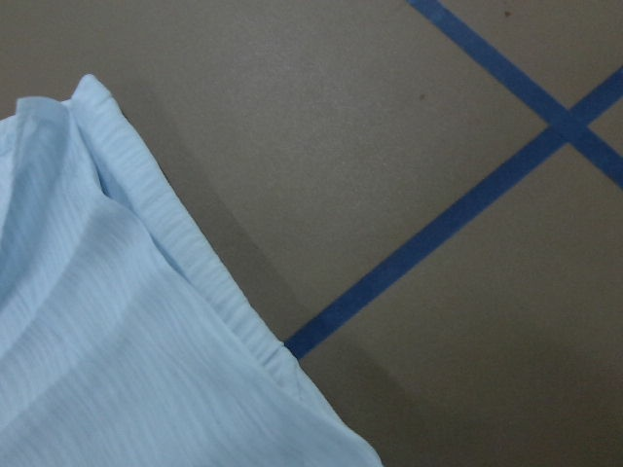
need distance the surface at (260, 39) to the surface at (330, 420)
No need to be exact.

18 cm

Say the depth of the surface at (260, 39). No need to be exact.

Somewhere near 23 cm.

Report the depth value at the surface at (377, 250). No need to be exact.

19 cm or so.

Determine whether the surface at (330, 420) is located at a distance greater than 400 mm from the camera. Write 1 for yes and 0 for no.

0

